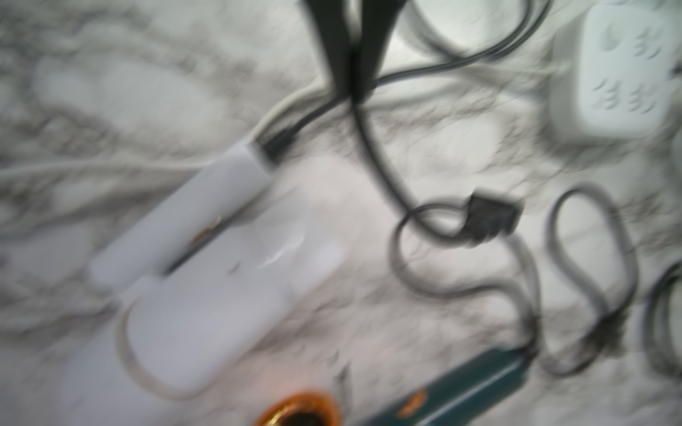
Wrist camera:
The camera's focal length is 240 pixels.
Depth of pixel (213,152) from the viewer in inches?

roughly 7.0 inches

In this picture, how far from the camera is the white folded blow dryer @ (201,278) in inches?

roughly 5.2 inches

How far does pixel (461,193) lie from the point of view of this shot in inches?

roughly 8.5 inches

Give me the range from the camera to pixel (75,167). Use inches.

roughly 6.3 inches

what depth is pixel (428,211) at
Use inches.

roughly 8.4 inches

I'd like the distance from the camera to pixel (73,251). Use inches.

roughly 6.6 inches

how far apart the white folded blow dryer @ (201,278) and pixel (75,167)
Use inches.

roughly 4.9 inches

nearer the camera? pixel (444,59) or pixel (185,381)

pixel (185,381)

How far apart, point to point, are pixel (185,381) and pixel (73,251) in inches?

roughly 5.0 inches

